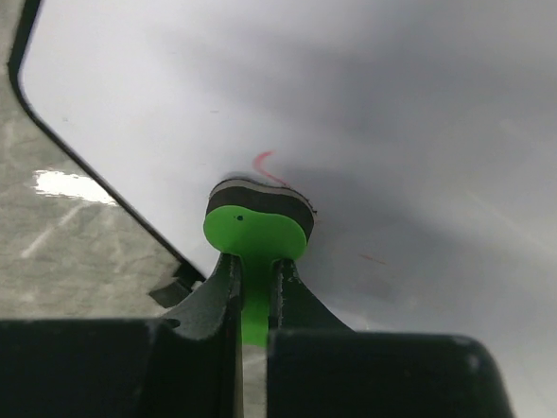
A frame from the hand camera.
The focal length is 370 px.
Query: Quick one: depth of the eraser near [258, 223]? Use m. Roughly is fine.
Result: ~0.13m
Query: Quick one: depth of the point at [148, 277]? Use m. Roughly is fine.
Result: ~0.21m
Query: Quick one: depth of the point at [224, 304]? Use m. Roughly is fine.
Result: ~0.09m
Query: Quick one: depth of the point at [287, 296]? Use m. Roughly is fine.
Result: ~0.10m
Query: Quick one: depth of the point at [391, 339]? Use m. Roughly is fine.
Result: ~0.03m
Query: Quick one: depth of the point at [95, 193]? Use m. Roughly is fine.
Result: ~0.19m
